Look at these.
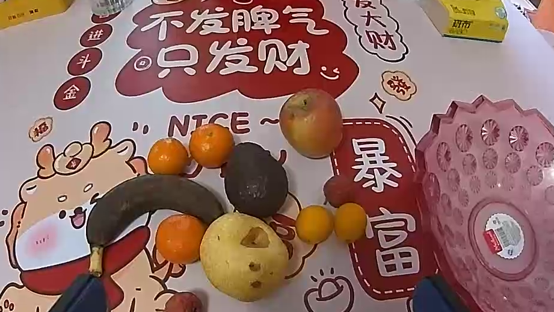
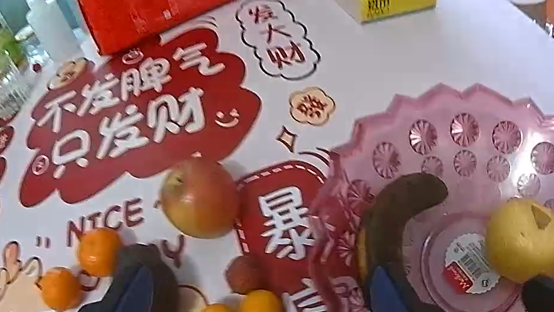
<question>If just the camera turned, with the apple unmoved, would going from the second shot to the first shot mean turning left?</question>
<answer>Yes</answer>
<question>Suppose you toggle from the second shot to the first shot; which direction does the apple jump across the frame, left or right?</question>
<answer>Right</answer>
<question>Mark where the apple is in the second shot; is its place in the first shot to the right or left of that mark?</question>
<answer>Right</answer>
